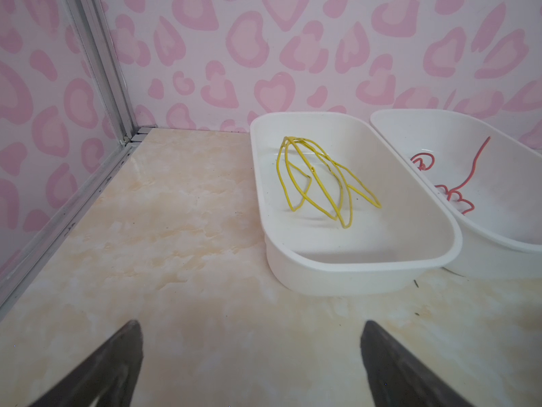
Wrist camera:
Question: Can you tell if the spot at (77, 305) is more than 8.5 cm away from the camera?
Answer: Yes.

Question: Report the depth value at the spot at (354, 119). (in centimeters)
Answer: Roughly 33.3 cm.

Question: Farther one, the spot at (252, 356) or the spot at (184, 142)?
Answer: The spot at (184, 142).

